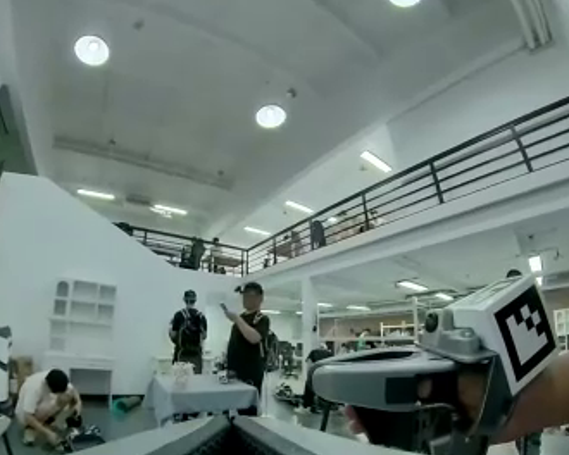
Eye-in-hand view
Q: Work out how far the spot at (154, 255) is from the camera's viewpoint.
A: roughly 16.4ft
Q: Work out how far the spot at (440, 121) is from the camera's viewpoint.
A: roughly 17.2ft
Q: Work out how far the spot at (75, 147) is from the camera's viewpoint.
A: roughly 21.7ft
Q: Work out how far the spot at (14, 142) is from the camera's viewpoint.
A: roughly 16.8ft
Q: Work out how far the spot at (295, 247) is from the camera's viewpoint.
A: roughly 25.1ft
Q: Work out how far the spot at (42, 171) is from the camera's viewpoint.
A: roughly 19.7ft
